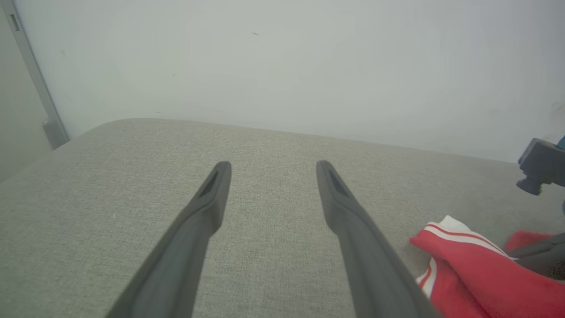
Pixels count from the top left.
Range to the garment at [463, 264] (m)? 0.165 meters
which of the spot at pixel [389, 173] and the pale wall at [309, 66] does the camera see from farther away The pale wall at [309, 66]
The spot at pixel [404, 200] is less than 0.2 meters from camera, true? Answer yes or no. No
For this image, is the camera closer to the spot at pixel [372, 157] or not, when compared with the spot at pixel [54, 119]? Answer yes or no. Yes
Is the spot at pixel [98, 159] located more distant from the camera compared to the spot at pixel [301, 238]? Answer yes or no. Yes
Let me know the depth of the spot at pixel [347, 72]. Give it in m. 0.526 meters
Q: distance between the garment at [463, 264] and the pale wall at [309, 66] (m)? 0.474 meters
